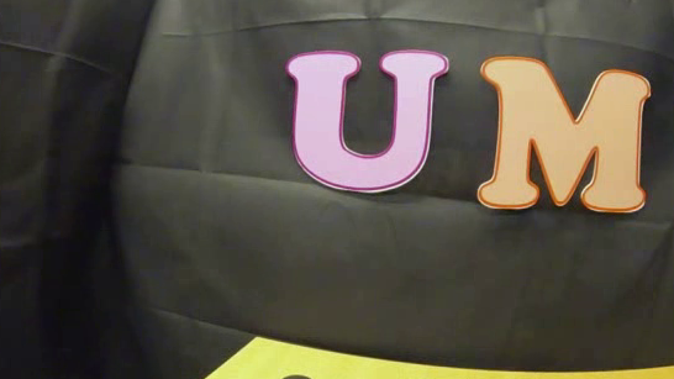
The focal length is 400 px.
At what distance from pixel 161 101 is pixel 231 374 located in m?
0.678

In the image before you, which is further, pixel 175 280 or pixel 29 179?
pixel 175 280

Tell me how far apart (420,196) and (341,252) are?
183 mm

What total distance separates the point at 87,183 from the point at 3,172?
228 mm

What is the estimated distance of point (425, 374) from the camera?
1.989 feet

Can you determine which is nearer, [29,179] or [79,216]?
[29,179]

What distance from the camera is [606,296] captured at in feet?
1.884

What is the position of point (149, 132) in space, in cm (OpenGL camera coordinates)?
(-42.2, 15.0, -80.7)

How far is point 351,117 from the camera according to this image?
29.02 inches

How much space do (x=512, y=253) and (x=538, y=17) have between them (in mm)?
530

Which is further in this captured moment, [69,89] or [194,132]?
[194,132]

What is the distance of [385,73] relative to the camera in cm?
72.2

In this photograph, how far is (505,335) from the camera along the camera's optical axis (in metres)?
0.657

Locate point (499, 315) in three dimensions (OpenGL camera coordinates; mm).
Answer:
(310, -266, -660)

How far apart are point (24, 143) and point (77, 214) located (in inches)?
8.41

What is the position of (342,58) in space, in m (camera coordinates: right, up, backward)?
(0.013, 0.296, -0.741)

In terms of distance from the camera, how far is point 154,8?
872mm

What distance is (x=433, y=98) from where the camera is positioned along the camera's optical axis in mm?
685

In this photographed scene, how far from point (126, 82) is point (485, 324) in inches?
38.79

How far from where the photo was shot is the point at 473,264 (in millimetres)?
666

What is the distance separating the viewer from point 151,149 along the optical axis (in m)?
0.796
